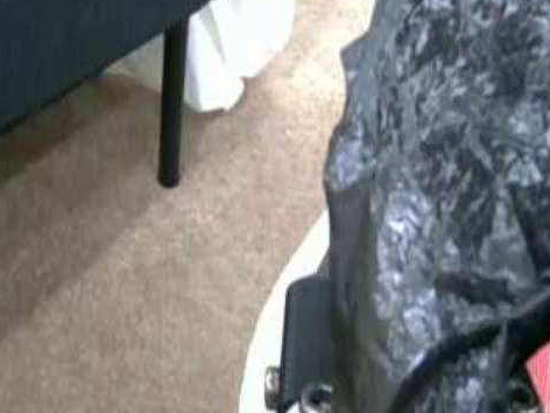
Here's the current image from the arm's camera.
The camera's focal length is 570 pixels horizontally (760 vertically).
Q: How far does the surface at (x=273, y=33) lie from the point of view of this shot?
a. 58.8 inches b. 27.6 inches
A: b
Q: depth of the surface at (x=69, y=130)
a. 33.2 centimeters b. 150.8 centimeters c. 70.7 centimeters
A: c
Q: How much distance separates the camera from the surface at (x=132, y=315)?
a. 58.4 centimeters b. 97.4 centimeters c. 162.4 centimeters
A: a
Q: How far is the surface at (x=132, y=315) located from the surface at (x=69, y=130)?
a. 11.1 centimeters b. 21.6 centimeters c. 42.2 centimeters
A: b
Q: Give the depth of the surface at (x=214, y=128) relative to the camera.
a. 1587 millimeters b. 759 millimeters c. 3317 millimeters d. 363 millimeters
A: b
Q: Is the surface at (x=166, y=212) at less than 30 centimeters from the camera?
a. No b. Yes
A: a
